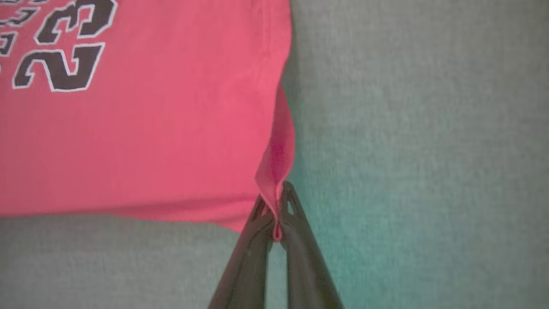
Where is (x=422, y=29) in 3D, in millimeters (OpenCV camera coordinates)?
(96, -92, 133)

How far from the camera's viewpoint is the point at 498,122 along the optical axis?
0.12 metres

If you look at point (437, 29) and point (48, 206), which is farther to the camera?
point (48, 206)

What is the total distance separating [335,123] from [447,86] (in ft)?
0.24

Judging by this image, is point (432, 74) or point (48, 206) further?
point (48, 206)

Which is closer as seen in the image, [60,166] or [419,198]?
[419,198]

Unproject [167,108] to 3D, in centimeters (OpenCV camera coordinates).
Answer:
(-7.2, -4.2, 14.1)

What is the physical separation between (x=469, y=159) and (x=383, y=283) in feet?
0.30

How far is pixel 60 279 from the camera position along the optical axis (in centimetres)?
16.3

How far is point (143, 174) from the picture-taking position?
0.14 metres

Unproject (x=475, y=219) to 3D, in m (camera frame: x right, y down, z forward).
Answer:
(0.119, 0.029, 0.121)

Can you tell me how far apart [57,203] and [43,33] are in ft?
0.44

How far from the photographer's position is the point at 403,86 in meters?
0.13

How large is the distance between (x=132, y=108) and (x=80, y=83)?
0.159ft

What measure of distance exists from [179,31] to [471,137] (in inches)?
7.92

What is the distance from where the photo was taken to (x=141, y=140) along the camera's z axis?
14.2cm

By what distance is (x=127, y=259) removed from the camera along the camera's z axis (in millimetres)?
152

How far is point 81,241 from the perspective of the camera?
6.22 inches

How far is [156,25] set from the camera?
146 mm

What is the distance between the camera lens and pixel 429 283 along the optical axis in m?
0.12

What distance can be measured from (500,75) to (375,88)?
0.08m
